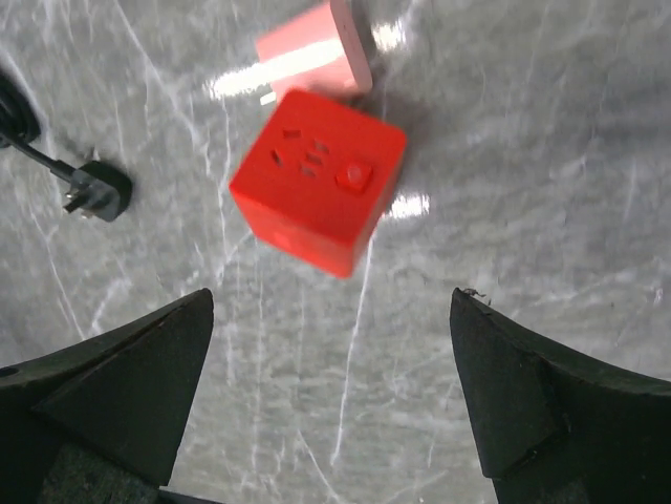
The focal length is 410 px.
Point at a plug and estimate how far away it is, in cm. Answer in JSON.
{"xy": [101, 189], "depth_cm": 28.3}
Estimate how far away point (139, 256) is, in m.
0.33
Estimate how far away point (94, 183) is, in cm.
28.0
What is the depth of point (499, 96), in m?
0.19
